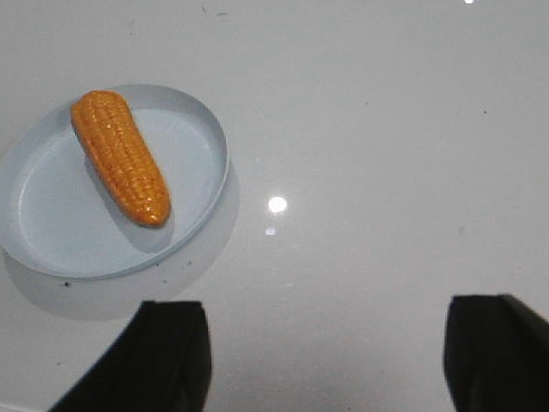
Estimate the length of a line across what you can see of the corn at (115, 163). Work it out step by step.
True size: about 3.9 cm
Edge pixels: (98, 172), (147, 148)
Size in the image = sqrt((147 - 98)^2 + (172 - 148)^2) = 55 px
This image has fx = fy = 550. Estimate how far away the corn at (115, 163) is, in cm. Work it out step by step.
Distance = focal length * true size / size in the image = 550 * 3.9 / 55 = 39.0 cm
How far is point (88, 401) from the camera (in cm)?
8.2
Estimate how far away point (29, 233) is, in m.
0.421
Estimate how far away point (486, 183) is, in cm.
42.1
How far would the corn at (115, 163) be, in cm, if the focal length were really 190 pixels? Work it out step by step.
Distance = focal length * true size / size in the image = 190 * 3.9 / 55 = 13.5 cm
